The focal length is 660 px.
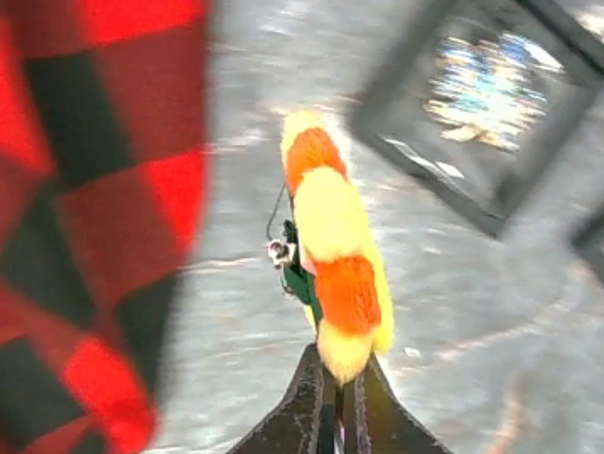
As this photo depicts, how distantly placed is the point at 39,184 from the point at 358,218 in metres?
0.142

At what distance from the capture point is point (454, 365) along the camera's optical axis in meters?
0.256

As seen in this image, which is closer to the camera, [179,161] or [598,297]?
[179,161]

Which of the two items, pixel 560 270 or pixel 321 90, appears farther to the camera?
pixel 560 270

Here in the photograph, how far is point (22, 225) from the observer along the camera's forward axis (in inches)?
8.84

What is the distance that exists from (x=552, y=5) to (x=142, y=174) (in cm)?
14.7

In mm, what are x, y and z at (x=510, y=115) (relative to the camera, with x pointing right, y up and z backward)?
(73, 39, -227)

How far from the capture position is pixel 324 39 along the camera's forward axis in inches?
8.92

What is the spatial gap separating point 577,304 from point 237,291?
0.135 meters

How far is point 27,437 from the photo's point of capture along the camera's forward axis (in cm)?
23.2

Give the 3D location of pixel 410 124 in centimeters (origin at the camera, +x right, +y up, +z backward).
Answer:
(3.8, 3.5, -22.8)

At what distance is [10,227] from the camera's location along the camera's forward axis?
224mm

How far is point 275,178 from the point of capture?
23.5cm

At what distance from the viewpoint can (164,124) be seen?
21.5 cm

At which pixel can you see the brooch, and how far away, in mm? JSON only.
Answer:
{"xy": [334, 267], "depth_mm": 117}

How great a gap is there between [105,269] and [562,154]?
6.66 inches

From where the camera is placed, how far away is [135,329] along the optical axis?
0.232 meters

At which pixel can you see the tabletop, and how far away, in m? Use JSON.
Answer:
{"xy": [540, 351], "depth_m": 0.259}
